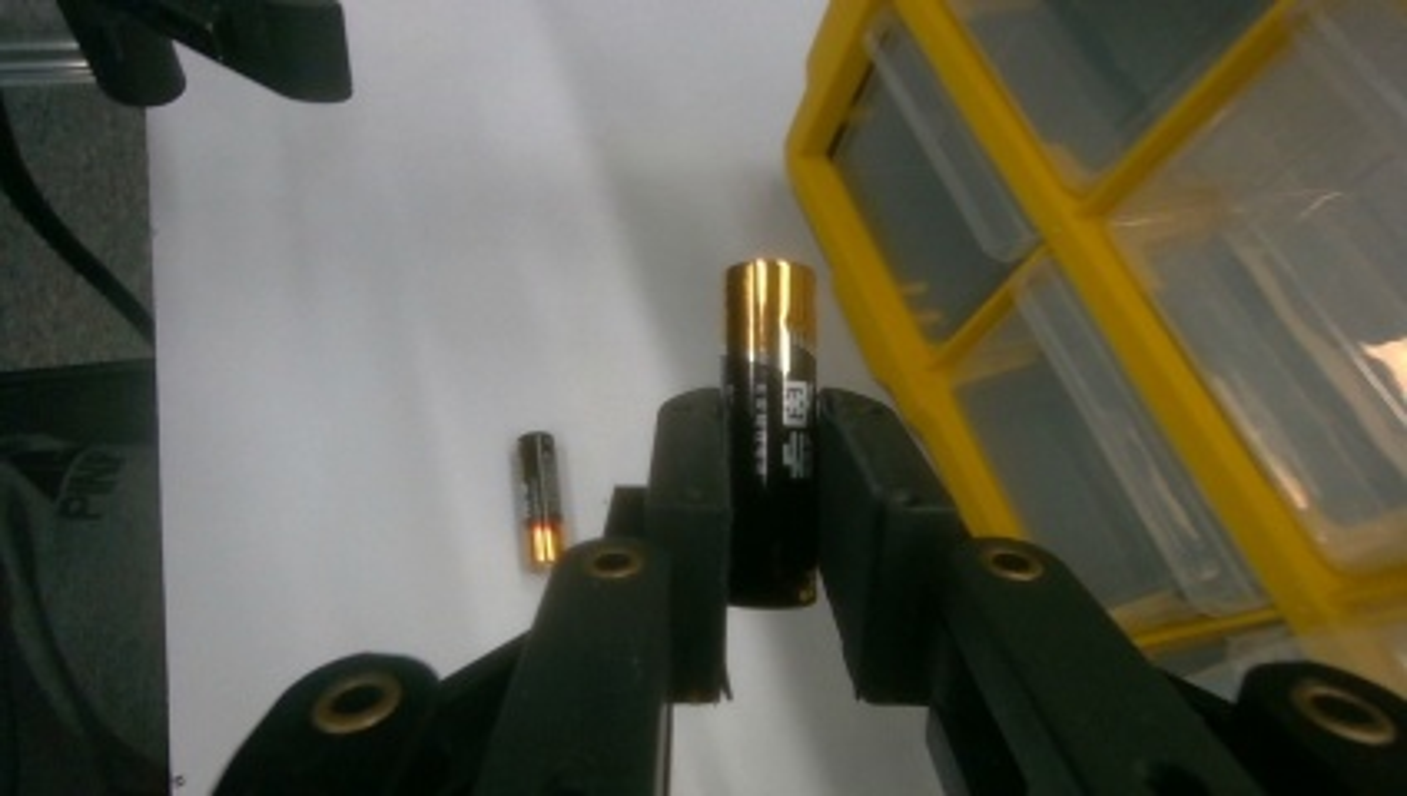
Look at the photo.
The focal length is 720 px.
If paper is unrolled rightward across the image from beyond both, which of the dark cylindrical battery at (768, 359) or the small battery at (539, 485) vanishes under it first?
=> the small battery
To approach the small battery at (539, 485) from the side away from the dark cylindrical battery at (768, 359), do I come in from the right or left, in the camera view?
=> left
Which of the dark cylindrical battery at (768, 359) or the small battery at (539, 485) leaves more empty space between itself and the top of the image?
=> the small battery
